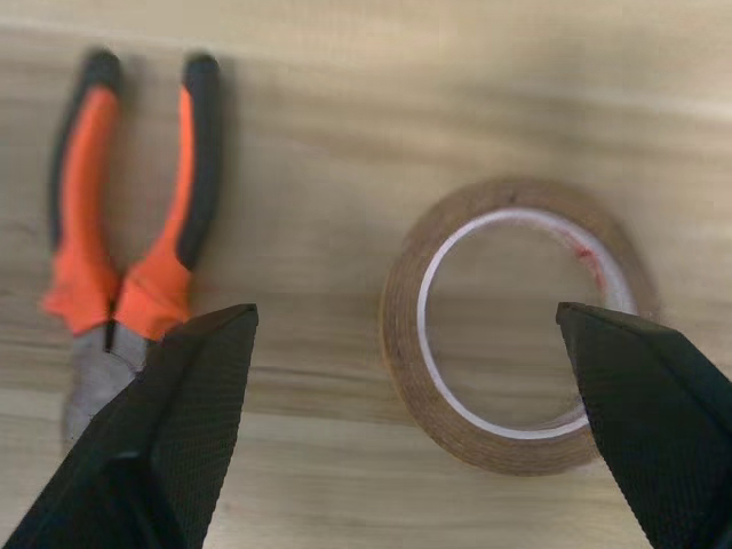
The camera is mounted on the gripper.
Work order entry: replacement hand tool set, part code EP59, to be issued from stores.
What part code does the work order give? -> EP59
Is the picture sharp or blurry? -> It is somewhat blurry, especially around the handles and the surface.
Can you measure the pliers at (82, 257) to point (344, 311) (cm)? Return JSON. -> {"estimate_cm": 7.8}
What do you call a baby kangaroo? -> A joey
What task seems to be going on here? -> A gripper is held open above some items on a surface, perhaps to pick one up.
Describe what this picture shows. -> A pair of pliers with orange and black handles and a roll of brown tape lie on a light wood-grain surface, with two dark gripper fingers reaching in from the bottom.
